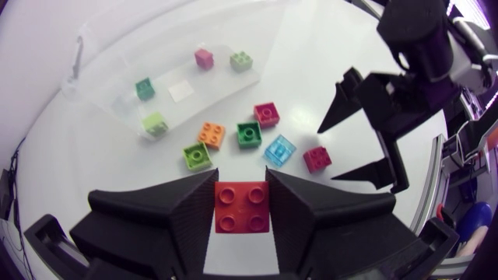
Looking at the image, the coral brick seen at [212, 134] is positioned relative to the red duplo brick seen at [241, 197] in this vertical direction: up.
toward the coral brick seen at [212, 134], the camera-relative depth direction for the red duplo brick seen at [241, 197]: farther
